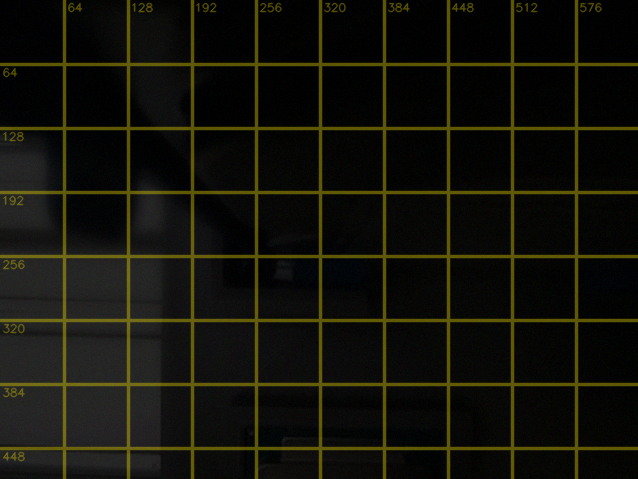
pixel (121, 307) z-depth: 17 centimetres.
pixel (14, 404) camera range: 17 centimetres.
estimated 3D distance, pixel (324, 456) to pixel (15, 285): 9 centimetres.
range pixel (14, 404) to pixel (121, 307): 4 centimetres.
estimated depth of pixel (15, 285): 17 centimetres.
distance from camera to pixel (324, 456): 15 centimetres.
